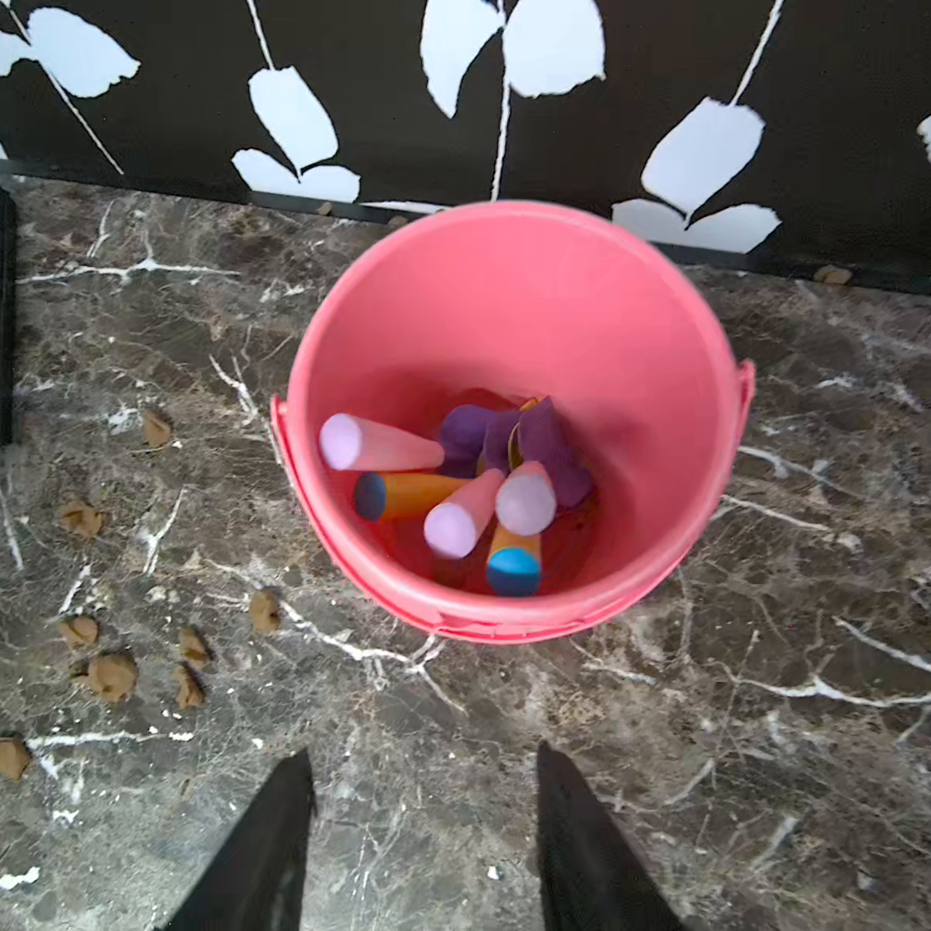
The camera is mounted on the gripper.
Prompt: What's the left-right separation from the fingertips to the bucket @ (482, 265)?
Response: right: 36mm

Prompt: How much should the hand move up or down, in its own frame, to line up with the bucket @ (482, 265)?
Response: up: 56mm

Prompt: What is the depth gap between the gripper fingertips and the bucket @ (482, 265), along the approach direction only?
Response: 254mm

